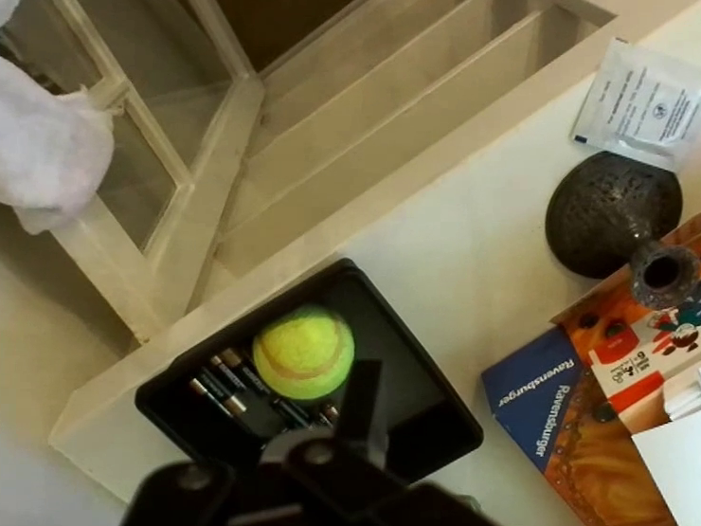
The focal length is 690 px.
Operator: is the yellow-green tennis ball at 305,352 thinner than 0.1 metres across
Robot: yes
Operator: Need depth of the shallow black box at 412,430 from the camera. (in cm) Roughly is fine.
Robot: Roughly 51 centimetres from the viewpoint.
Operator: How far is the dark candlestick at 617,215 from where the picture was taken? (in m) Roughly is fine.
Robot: I'd estimate 0.45 metres.
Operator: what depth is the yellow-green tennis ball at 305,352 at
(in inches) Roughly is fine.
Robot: Depth: 17 inches.
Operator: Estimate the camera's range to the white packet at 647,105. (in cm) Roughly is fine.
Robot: 43 centimetres, roughly.
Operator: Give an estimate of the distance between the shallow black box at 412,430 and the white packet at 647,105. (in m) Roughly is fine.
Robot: Somewhere around 0.28 metres.
